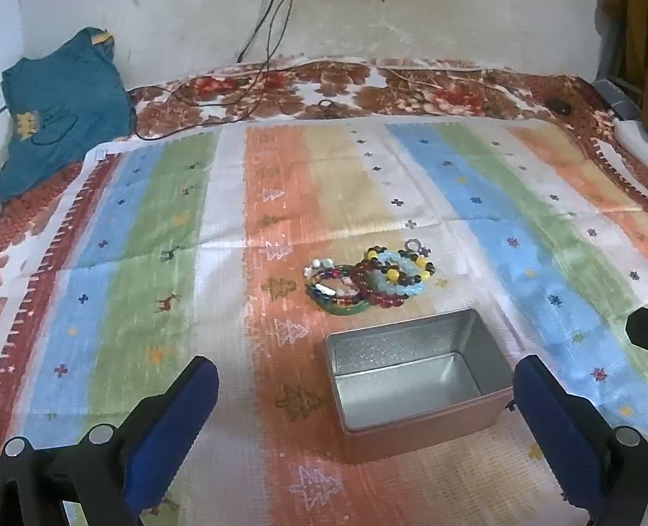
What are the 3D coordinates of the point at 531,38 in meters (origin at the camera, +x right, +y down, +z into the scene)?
(0.706, -0.802, 0.939)

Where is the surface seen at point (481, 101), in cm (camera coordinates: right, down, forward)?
(44.7, -47.5, 90.6)

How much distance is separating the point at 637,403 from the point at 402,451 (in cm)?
28.3

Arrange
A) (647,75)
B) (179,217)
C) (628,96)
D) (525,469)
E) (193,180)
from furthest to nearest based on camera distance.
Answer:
(628,96) → (647,75) → (193,180) → (179,217) → (525,469)

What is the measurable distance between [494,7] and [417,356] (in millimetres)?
1172

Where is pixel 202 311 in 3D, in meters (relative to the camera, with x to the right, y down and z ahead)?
(-0.139, 0.054, 0.392)

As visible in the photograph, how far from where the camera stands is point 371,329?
29.8cm

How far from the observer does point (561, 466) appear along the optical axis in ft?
0.212

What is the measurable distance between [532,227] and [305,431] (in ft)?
1.495

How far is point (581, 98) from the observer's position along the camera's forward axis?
0.900 m

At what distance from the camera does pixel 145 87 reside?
0.924 meters

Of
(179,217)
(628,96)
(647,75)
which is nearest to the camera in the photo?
(179,217)

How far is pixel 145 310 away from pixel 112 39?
3.263ft

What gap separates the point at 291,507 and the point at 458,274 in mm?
331

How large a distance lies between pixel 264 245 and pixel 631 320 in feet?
1.396

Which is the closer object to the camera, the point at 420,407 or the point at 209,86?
the point at 420,407

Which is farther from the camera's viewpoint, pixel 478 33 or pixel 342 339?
pixel 478 33

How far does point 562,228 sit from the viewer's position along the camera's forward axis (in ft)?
1.666

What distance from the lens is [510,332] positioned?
14.03 inches

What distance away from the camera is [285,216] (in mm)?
527

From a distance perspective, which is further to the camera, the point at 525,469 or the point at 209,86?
the point at 209,86

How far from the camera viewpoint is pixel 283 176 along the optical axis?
0.609 meters

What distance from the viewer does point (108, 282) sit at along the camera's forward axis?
42.5cm
